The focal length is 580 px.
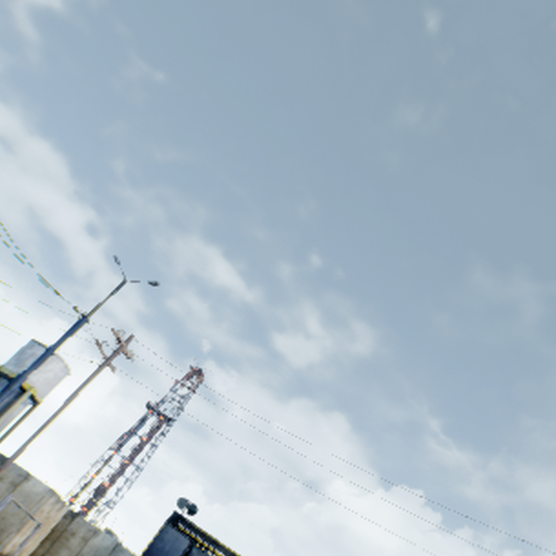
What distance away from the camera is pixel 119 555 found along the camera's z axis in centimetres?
2901

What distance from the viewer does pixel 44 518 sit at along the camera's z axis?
91.4 feet

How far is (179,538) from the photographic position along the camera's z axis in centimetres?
2952

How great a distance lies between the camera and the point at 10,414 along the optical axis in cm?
4720
